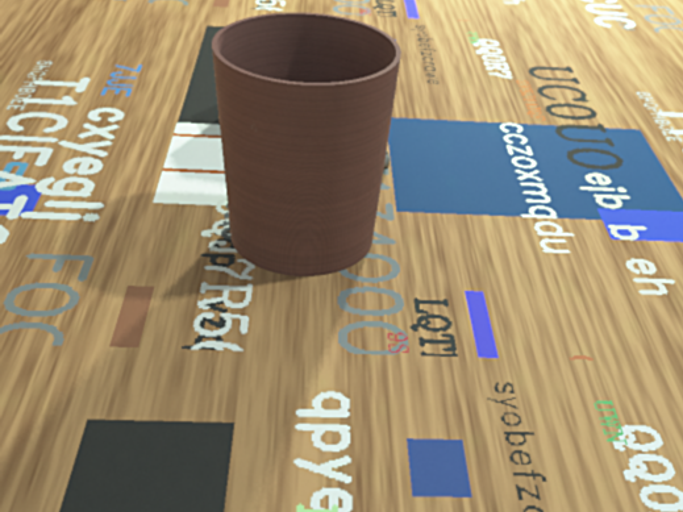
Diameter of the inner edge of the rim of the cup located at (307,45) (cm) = 6.6
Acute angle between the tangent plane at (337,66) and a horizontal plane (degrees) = 87
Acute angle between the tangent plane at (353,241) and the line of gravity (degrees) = 3
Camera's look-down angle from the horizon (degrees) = 35
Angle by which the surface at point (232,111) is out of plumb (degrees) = 3
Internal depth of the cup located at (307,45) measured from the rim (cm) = 7.9
